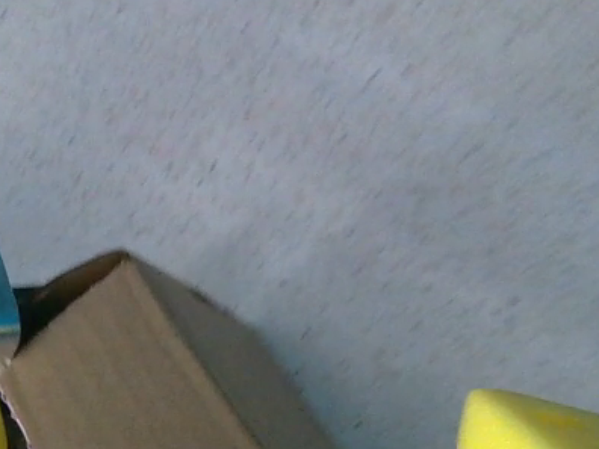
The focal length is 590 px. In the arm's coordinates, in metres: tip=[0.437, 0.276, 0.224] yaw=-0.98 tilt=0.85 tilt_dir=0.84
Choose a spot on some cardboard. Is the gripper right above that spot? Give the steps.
Cardboard: pixel (177, 445)
Where the gripper would land: (347, 419)
Error right in the picture ≈ -0.025 m
Error up in the picture ≈ -0.005 m
Picture right, in the arm's axes = (cos(yaw), sin(yaw)) = (cos(-0.98), sin(-0.98)) = (0.557, -0.830)
Picture up, in the arm's axes = (-sin(yaw), cos(yaw)) = (0.830, 0.557)
Move = error right × picture right + error up × picture up = -0.025 × (0.557, -0.830) + (-0.005) × (0.830, 0.557) = (-0.018, 0.018) m
Goal = tip + move = (0.437, 0.276) + (-0.018, 0.018) = (0.419, 0.294) m
Length of the move = √((-0.018)² + 0.018²) = 0.025 m
Lined up (within 0.02 m)? 0.025 ≥ 0.02, so no
